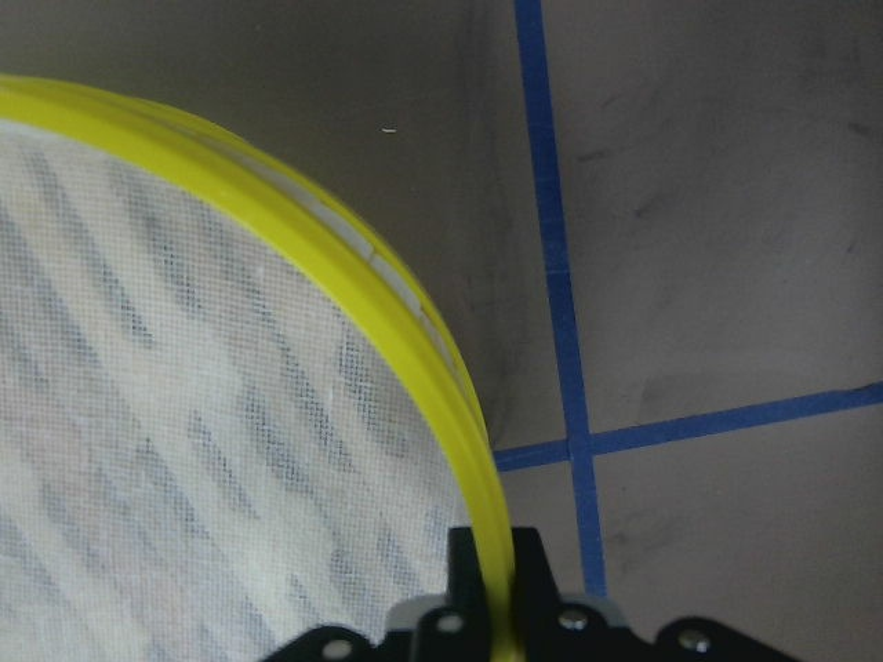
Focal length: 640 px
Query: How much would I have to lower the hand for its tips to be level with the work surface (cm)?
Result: 11.0
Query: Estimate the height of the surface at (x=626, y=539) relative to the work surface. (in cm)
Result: 0.0
